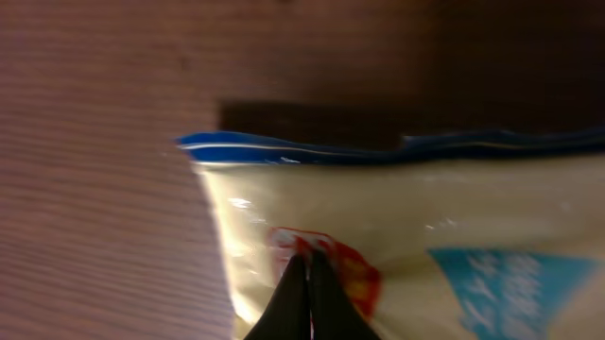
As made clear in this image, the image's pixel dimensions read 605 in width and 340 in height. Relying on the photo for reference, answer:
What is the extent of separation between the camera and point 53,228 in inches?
4.68

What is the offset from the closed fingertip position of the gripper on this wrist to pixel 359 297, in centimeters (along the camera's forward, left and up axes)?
(0.2, -1.9, -0.6)

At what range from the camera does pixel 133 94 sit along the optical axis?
10.5 centimetres

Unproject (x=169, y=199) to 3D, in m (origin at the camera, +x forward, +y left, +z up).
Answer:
(0.108, 0.046, -0.011)

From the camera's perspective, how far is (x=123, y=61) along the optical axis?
0.104 metres

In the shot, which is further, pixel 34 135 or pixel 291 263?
pixel 34 135

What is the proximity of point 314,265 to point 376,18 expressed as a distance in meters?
0.072

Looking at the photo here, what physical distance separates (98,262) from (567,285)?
6.17 inches

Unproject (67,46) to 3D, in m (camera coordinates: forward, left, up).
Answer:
(0.108, 0.082, 0.043)

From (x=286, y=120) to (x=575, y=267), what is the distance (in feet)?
0.305

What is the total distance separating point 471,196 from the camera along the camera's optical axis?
0.086m

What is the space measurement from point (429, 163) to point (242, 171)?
0.056m

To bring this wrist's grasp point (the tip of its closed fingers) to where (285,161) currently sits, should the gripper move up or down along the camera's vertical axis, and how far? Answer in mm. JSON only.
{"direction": "up", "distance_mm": 37}

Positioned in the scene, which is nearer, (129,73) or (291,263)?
(291,263)

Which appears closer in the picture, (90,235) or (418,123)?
(418,123)

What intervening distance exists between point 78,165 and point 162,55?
5.3 centimetres

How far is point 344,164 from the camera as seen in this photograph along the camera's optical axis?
0.092 m

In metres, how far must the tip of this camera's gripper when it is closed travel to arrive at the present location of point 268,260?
0.012

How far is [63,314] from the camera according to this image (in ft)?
0.408

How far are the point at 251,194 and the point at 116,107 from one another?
0.193ft

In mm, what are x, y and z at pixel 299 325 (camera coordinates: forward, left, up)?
(61, 0, -31)

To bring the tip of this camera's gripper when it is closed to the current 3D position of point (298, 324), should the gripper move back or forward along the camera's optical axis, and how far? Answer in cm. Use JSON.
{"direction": "back", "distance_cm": 3.5}

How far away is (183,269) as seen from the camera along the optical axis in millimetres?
112

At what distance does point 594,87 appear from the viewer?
81mm

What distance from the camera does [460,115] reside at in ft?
0.287
